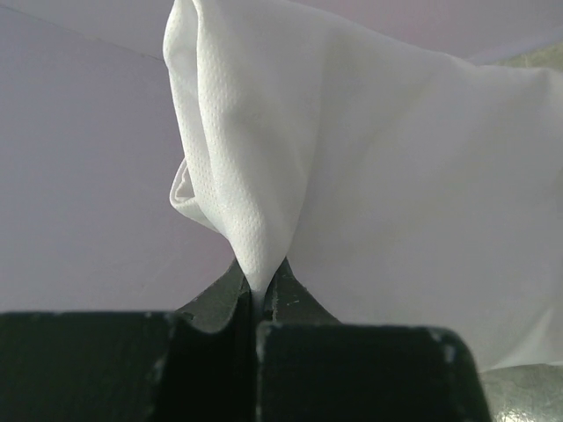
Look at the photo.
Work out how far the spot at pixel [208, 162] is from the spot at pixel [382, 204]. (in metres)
Roughly 0.093 m.
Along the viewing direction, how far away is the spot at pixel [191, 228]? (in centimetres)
Roughly 44.2 cm.
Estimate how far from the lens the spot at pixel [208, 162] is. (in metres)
Roughly 0.106 m.
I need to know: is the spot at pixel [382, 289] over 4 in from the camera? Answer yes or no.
Yes.
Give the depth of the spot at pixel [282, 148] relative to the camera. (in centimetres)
Roughly 10.7 cm.
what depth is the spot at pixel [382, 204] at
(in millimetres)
Roughly 165 mm.
